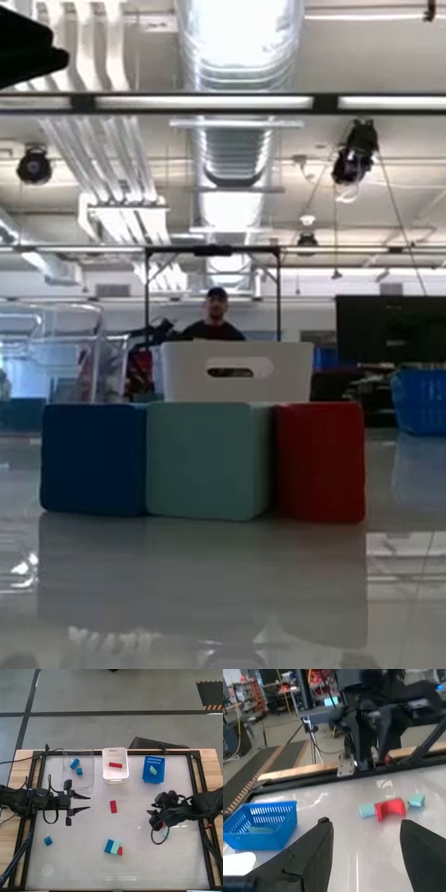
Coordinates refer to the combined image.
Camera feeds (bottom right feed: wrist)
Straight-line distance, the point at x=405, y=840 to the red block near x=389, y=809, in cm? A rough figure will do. Just about 42 cm.
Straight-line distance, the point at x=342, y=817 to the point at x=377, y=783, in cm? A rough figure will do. Just about 16 cm.
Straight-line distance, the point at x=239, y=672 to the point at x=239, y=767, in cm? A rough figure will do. Just about 215 cm.
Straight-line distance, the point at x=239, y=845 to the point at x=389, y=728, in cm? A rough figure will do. Just about 40 cm.
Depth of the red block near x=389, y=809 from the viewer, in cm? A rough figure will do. I'd say 50 cm.
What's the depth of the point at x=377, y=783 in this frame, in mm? Approximately 640 mm.
